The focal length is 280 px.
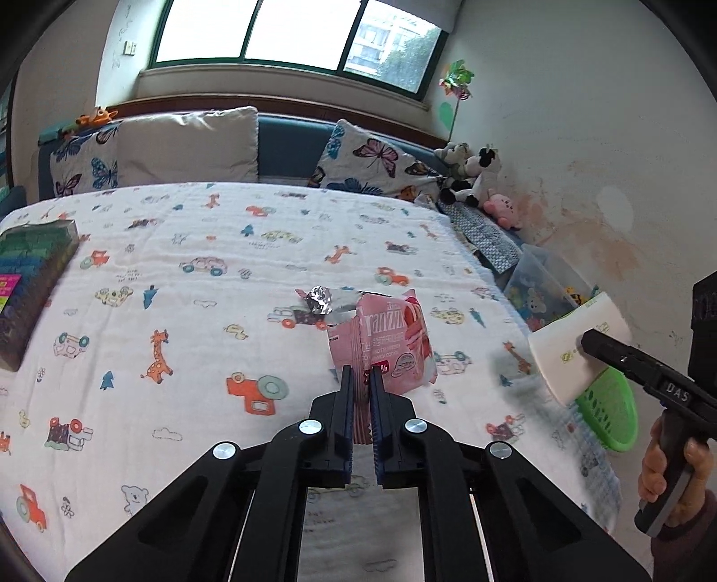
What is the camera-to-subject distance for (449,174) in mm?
1287

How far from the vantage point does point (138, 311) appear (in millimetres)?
193

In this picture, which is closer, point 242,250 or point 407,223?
point 242,250

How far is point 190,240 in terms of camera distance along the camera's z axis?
28.1 centimetres

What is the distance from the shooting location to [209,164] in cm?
81.3

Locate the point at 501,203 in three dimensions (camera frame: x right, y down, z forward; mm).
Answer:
(667, -469, 1089)

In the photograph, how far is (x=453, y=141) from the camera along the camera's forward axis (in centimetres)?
143.7

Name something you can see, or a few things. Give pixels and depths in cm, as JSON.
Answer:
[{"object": "pink snack wrapper", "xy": [385, 340], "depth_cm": 13.8}]

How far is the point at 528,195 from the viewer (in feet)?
3.454

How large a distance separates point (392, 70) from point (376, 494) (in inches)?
90.33

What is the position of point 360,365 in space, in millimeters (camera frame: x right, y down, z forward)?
(1, 29, 130)

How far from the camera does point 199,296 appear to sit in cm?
22.9

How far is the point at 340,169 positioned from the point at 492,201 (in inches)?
27.94

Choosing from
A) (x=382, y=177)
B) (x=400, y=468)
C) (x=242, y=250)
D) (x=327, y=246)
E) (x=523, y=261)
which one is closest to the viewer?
(x=400, y=468)

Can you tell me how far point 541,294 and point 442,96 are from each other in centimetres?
150.2

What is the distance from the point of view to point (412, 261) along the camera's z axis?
38.4 cm

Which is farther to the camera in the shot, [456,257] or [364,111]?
[364,111]

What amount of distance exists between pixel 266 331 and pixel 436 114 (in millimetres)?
1959
